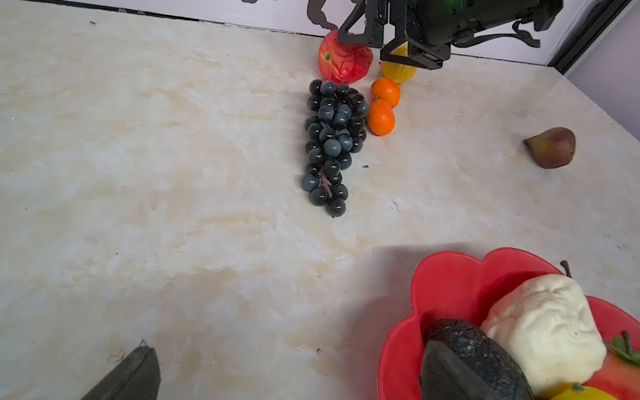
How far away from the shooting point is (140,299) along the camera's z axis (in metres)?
0.23

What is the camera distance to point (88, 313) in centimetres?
20.9

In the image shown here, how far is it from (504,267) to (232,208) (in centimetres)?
24.5

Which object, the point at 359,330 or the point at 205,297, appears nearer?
the point at 205,297

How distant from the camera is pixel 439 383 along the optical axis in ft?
0.30

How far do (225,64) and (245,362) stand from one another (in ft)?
1.19

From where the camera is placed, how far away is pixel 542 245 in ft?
1.28

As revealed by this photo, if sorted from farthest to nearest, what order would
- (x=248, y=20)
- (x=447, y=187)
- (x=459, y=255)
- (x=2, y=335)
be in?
(x=248, y=20) > (x=447, y=187) > (x=459, y=255) > (x=2, y=335)

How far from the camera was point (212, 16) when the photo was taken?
19.99 inches

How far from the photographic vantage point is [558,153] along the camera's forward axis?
18.09 inches

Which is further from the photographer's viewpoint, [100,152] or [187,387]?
[100,152]

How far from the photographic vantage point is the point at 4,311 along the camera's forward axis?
0.633 feet

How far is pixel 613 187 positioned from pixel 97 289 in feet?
2.17

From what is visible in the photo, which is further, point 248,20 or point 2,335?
point 248,20

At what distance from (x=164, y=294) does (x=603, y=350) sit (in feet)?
1.03

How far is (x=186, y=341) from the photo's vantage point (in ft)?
0.72

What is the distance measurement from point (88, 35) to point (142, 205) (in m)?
0.28

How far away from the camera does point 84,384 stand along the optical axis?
187 mm

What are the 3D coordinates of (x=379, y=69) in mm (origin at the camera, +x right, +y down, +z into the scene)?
(97, -208, 535)

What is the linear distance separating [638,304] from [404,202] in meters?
0.26

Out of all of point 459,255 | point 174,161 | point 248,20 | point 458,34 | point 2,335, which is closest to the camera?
point 2,335

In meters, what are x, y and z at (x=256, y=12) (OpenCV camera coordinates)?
(-0.112, -0.308, 0.525)

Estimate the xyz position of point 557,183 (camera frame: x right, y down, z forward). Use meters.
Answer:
(0.326, -0.023, 0.474)
